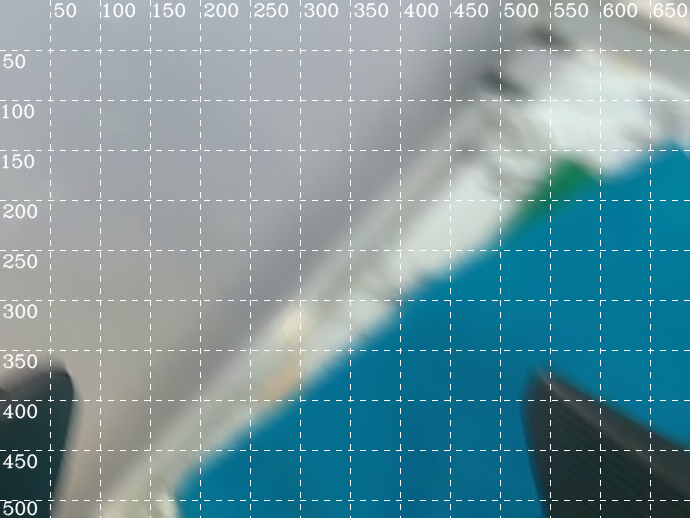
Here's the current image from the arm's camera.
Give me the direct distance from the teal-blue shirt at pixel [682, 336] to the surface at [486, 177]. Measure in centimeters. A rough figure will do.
~11 cm

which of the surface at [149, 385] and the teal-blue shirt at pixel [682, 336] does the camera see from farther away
The surface at [149, 385], it's more distant.

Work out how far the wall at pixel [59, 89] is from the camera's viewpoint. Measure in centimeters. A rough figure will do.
26 cm.

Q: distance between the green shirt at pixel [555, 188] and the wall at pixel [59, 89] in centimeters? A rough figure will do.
Just about 19 cm.

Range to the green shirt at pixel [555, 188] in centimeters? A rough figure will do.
The green shirt at pixel [555, 188] sits about 34 cm away.

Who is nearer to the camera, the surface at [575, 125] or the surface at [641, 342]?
It looks like the surface at [641, 342] is nearer.

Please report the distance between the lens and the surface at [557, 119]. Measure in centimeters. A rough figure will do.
35 cm, roughly.

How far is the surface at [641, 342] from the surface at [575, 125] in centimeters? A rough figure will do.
Around 10 cm.

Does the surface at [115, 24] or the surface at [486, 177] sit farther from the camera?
It's the surface at [486, 177].

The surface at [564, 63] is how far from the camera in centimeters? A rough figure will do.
The depth is 37 cm.

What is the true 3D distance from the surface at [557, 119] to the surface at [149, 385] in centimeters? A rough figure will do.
That's roughly 20 cm.

